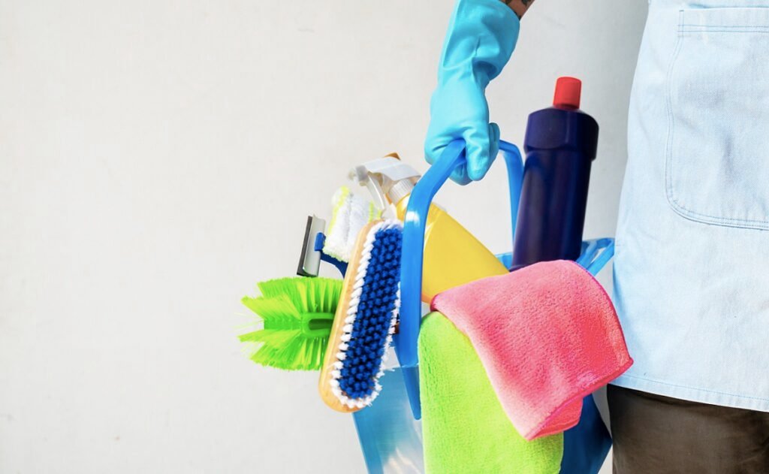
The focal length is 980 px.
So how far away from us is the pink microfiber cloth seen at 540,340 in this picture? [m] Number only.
0.97

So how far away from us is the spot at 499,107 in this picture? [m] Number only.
1.57

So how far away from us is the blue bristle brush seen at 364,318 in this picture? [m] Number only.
0.98

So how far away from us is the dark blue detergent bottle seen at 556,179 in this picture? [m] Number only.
1.20

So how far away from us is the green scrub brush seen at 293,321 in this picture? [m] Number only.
0.97

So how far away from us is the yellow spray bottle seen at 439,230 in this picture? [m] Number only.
1.14

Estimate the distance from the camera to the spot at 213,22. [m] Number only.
1.50

